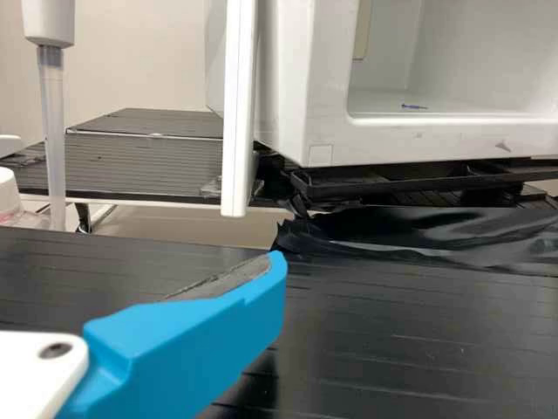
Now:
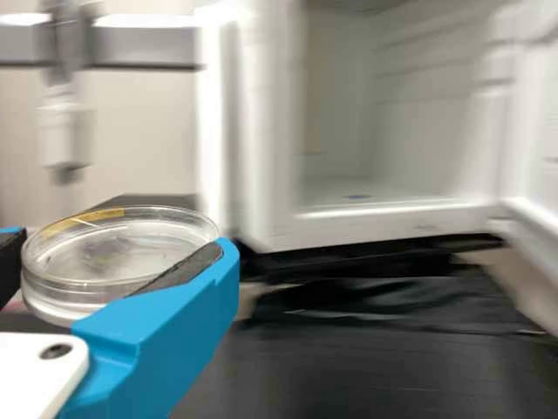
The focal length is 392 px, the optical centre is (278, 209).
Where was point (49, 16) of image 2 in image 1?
out of view
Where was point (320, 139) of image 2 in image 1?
[360, 41]
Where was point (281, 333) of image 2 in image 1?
[317, 264]
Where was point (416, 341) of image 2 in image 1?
[486, 284]
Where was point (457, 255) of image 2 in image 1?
[528, 183]
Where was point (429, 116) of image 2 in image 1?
[505, 10]
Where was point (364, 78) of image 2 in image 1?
out of view
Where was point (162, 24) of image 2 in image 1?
out of view
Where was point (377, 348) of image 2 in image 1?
[439, 290]
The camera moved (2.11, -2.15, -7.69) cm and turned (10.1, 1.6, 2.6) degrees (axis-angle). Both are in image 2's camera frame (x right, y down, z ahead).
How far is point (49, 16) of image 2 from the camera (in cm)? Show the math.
Same point in image 1: out of view, so can't triangulate
Estimated depth ≈ 35.4 cm
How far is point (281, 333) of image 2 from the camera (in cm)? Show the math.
Same point in image 1: (317, 264)
Lens distortion: small
Without the rotation = (317, 264) rotated by (-10.1, -1.6, -2.6) degrees = (311, 335)
Shift in x = 311 - 281 = 30 px
Pixels from centre = 311 - 278 = 33 px
Depth = (focal length · move right - pixels from centre · move ahead) / shift = (392 · 2.11 - 33 · (-7.69)) / 30 = (827.12 - (-253.77)) / 30 = 1080.89 / 30 = 36.0 cm
